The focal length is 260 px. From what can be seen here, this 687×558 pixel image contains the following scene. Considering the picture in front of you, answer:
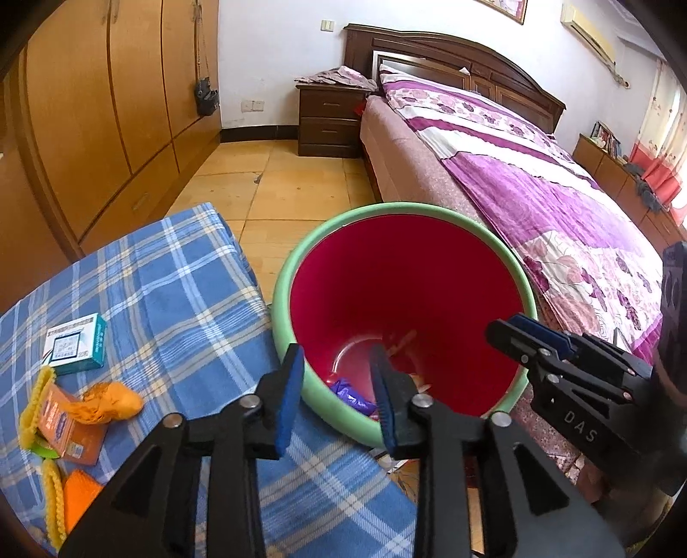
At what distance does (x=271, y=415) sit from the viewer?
0.07 m

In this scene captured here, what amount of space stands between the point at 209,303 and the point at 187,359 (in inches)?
2.23

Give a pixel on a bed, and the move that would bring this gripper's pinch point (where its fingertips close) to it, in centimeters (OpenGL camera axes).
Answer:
[537,172], offset (81.2, 49.5, -65.9)

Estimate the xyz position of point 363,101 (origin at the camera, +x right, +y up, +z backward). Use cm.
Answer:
(14.5, 112.8, -135.0)

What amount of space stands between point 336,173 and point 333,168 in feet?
0.18

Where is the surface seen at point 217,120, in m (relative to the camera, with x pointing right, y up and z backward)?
(-0.919, 1.224, -1.547)

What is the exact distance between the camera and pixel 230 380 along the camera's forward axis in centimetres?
17.6

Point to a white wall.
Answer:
[275,52]

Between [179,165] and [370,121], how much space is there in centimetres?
108.5

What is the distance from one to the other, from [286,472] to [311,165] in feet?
5.47

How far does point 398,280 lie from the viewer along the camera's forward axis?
13.71 inches

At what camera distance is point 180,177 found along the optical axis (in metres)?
1.20

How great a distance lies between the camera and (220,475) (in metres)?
0.05

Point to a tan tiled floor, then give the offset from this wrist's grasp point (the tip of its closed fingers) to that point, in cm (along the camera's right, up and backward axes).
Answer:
[292, 189], offset (-25.8, 55.0, -123.0)

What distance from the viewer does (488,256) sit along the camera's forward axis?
0.842 feet

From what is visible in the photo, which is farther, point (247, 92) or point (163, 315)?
point (247, 92)

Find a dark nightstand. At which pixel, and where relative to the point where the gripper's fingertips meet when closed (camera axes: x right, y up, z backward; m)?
(329, 122), offset (-0.069, 1.056, -1.322)

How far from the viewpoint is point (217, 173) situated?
1.43 metres

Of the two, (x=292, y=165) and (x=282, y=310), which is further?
(x=292, y=165)

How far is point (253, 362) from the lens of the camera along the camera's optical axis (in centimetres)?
18.8

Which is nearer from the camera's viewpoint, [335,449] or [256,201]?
[335,449]
